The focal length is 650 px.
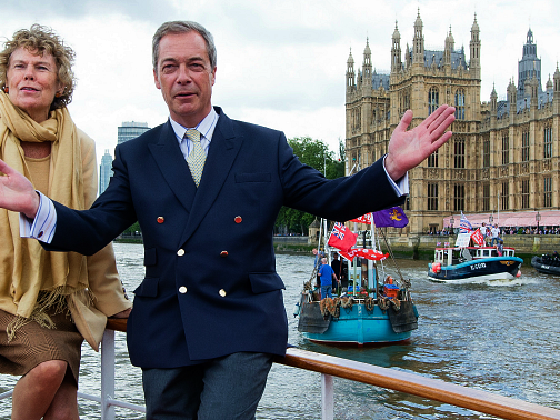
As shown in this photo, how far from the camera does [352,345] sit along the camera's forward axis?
1406 cm

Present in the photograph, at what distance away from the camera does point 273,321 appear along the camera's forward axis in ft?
6.58

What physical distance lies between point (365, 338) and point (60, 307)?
12199 mm

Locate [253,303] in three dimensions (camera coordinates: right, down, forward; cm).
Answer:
(-8, 29, 200)

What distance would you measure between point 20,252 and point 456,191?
5434 centimetres

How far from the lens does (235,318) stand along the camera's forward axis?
1.98m

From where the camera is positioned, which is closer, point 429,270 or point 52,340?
point 52,340

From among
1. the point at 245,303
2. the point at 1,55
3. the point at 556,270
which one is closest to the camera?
the point at 245,303

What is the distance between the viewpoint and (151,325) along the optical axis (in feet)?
6.80

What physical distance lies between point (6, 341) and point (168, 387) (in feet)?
1.96

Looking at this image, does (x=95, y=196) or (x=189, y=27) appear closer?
(x=189, y=27)

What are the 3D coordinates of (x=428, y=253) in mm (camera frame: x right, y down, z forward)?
(10398, 3074, 45776)

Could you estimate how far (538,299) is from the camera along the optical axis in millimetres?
22351

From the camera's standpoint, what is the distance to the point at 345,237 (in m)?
13.5

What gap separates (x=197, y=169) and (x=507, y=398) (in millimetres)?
1179

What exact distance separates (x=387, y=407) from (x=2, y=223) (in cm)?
902

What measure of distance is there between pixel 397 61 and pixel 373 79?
355 inches

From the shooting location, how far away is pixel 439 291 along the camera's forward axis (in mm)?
25592

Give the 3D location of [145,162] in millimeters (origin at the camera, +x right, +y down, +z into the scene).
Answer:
(-464, -162, 2222)

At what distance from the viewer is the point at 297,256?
57112 millimetres

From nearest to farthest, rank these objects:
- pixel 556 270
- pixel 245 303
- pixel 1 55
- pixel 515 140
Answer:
pixel 245 303, pixel 1 55, pixel 556 270, pixel 515 140

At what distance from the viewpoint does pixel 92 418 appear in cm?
895
